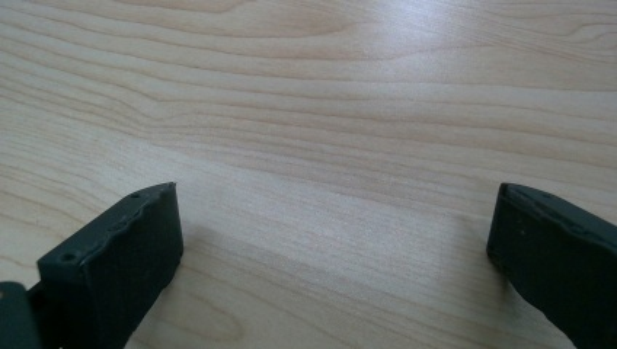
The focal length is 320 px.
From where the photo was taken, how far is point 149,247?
0.231ft

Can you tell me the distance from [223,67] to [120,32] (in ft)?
0.176

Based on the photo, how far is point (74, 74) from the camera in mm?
129

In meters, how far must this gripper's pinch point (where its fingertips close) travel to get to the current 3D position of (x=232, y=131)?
0.043

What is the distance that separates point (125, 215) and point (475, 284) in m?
0.094

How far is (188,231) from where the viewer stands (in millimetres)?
99

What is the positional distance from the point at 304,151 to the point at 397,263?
48 mm

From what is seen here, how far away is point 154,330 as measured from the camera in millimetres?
87

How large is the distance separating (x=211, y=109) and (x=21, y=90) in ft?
0.256

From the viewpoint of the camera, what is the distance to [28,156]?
11.2 cm

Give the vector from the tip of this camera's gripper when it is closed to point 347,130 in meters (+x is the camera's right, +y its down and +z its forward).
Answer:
(0.006, -0.023, 0.004)

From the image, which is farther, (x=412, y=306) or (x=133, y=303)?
(x=412, y=306)

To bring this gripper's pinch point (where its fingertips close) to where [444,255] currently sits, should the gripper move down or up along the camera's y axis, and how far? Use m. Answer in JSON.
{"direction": "down", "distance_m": 0.018}

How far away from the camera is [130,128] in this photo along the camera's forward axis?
11.7cm

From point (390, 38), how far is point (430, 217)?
0.082m

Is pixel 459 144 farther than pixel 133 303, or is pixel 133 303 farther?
pixel 459 144

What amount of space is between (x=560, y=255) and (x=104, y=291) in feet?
0.291

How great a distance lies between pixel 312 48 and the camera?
0.444 feet

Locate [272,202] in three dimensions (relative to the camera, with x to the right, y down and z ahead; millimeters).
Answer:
(-11, 9, 104)

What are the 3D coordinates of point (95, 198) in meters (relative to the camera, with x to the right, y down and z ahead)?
(-0.071, 0.008, 0.104)

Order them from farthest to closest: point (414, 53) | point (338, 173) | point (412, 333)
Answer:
point (414, 53) > point (338, 173) > point (412, 333)

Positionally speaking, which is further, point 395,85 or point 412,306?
point 395,85

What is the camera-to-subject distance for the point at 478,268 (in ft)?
0.311

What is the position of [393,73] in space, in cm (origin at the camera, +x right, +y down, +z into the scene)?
(3.5, -4.1, 12.9)

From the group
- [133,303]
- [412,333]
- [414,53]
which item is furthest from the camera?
[414,53]

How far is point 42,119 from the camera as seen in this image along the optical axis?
119mm

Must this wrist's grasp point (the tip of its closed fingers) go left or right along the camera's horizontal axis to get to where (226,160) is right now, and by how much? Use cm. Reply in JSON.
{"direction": "left", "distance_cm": 3.7}
